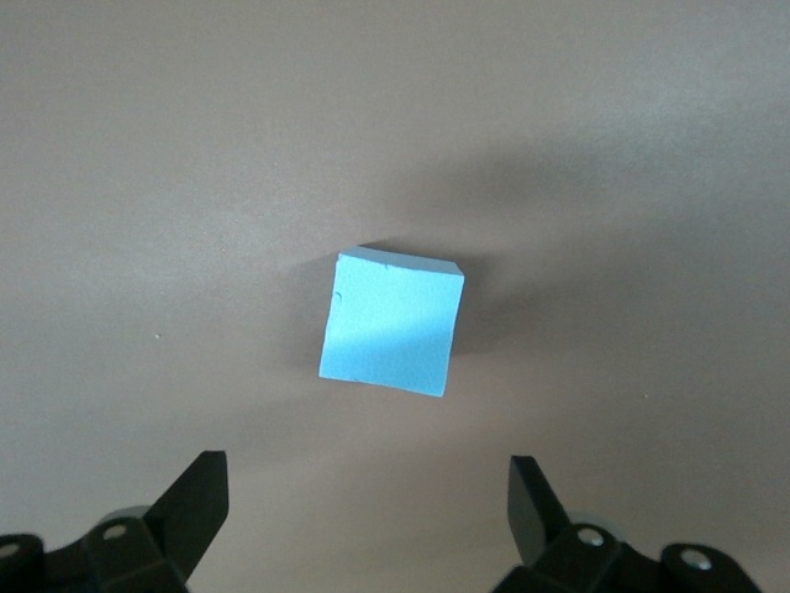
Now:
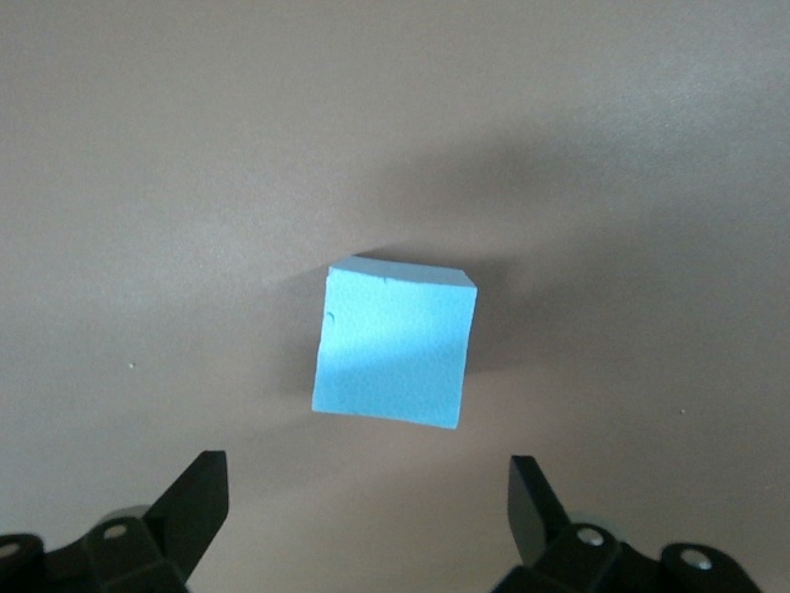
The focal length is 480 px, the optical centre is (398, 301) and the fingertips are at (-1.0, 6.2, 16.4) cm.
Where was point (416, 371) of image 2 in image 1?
[410, 345]
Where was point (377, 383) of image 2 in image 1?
[375, 355]
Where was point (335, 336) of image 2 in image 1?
[341, 313]
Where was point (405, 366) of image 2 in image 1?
[400, 341]
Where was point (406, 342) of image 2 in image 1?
[402, 320]
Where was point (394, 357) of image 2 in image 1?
[391, 332]
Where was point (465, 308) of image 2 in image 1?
[454, 293]
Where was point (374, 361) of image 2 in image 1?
[374, 335]
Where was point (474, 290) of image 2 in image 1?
[462, 278]
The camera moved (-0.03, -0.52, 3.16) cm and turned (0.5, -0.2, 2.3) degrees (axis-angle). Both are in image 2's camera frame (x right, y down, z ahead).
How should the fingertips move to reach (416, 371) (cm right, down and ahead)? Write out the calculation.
Match in image 1: (410, 345)
Lens distortion: small
With the camera's turn undone = (410, 345) rotated by (-0.5, 0.2, -2.3) degrees = (414, 349)
Disparity in y = 349 - 371 = -22 px
Pixels from centre = 349 - 301 = 48 px
Depth = (focal length * move down - pixels from centre * move ahead) / disparity = (480 * (-0.52) - 48 * 3.16) / (-22) = (-249.6 - 151.68) / (-22) = -401.28 / (-22) = 18.2 cm
Right of the camera = (x - centre x) * depth / focal length = (416 - 398) * 18.2 / 480 = 0.7 cm
Down from the camera = (y - centre y) * depth / focal length = (371 - 301) * 18.2 / 480 = 2.7 cm
Offset = (right, down, depth) - fingertips = (0.7, 2.7, 18.2) - (-1.0, 6.2, 16.4) = (1.7, -3.5, 1.8) cm
Between the fingers? no
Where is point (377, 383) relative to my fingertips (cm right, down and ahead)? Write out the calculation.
Match in image 1: (375, 355)
Lens distortion: small
With the camera's turn undone = (375, 355) rotated by (-0.5, 0.2, -2.3) degrees = (379, 360)
Disparity in y = 360 - 383 = -23 px
Pixels from centre = 360 - 301 = 59 px
Depth = (focal length * move down - pixels from centre * move ahead) / disparity = (480 * (-0.52) - 59 * 3.16) / (-23) = (-249.6 - 186.44) / (-23) = -436.04 / (-23) = 19.0 cm
Right of the camera = (x - centre x) * depth / focal length = (377 - 398) * 19.0 / 480 = -0.8 cm
Down from the camera = (y - centre y) * depth / focal length = (383 - 301) * 19.0 / 480 = 3.2 cm
Offset = (right, down, depth) - fingertips = (-0.8, 3.2, 19.0) - (-1.0, 6.2, 16.4) = (0.2, -3.0, 2.6) cm
Between the fingers? no
